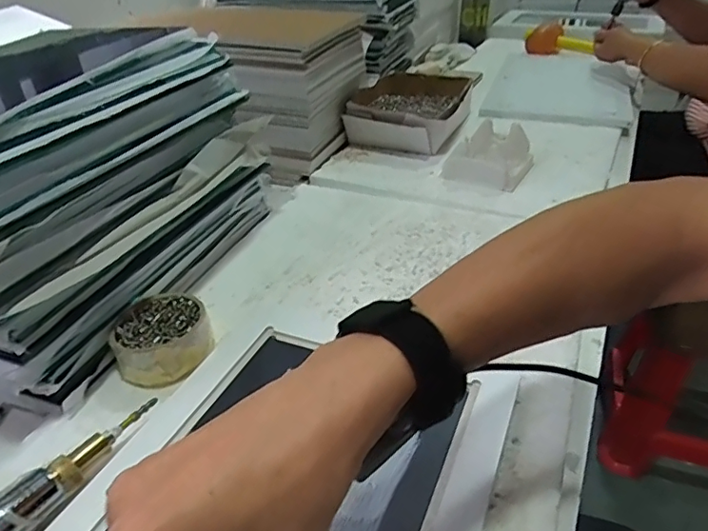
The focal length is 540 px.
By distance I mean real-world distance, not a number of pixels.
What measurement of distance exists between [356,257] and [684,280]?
1.234ft

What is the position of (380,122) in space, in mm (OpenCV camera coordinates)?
(42, -229, 865)

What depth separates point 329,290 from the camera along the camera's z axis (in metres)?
0.579

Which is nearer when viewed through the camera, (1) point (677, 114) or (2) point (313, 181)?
(2) point (313, 181)

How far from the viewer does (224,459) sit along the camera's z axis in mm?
203

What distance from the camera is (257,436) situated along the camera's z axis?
208 millimetres

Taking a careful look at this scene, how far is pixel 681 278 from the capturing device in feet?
0.948

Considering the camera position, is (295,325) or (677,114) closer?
(295,325)

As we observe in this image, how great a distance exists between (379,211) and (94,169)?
1.194 feet

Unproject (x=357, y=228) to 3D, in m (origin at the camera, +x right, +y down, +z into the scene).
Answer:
(0.004, -0.046, 0.675)

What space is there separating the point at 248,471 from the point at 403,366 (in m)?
0.072

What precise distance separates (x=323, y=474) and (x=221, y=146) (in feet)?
1.526

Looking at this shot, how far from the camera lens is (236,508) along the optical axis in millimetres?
192

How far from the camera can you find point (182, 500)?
19.2cm

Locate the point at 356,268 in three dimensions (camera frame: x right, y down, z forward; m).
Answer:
(0.003, 0.004, 0.605)

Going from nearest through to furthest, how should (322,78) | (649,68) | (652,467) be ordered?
1. (322,78)
2. (649,68)
3. (652,467)

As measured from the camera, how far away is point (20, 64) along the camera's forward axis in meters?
1.373

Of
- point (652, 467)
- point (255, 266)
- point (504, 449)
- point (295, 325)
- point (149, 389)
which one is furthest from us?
point (652, 467)

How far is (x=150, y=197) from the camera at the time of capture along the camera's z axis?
0.520 meters

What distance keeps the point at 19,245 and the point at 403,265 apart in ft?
1.222

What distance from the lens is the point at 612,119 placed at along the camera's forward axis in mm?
995

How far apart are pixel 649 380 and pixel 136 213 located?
1319mm

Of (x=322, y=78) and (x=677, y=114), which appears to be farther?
(x=677, y=114)
